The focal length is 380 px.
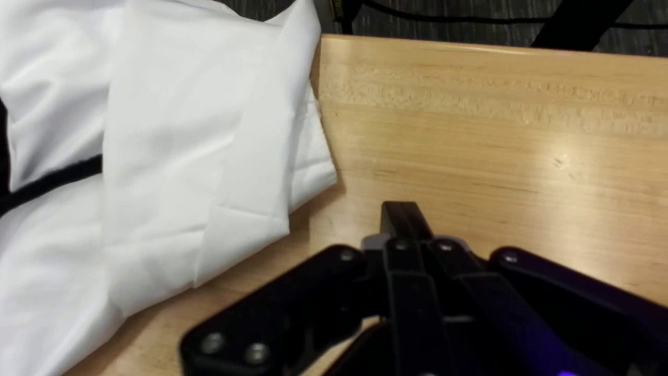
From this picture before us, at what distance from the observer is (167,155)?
0.23 meters

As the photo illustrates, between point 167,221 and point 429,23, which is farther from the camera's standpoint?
point 429,23

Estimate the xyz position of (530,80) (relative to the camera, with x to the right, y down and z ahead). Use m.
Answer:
(0.120, -0.066, 0.234)

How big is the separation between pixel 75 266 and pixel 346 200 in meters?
0.17

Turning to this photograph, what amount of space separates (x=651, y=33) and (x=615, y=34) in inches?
4.16

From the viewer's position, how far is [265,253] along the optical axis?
239 millimetres

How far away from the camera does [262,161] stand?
0.21 m

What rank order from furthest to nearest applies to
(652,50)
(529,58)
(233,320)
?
(652,50) > (529,58) > (233,320)

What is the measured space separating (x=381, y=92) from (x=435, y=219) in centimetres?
8.8

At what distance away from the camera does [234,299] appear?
23.6cm

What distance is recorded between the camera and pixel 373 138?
0.24 metres

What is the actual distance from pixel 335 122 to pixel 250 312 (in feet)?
0.57

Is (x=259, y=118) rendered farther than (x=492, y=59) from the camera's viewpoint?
No

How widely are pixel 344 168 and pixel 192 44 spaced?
12.8 cm

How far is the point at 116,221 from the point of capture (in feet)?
0.71

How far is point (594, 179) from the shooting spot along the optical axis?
217 millimetres

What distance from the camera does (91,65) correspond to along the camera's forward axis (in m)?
0.25

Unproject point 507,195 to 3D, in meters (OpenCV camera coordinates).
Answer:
(0.100, 0.004, 0.222)

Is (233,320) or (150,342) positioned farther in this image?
(150,342)

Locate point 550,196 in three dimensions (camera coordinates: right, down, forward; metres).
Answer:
(0.123, 0.005, 0.218)

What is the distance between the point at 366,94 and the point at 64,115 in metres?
0.20

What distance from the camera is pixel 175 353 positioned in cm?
7.7

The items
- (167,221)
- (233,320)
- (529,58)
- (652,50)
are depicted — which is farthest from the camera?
(652,50)
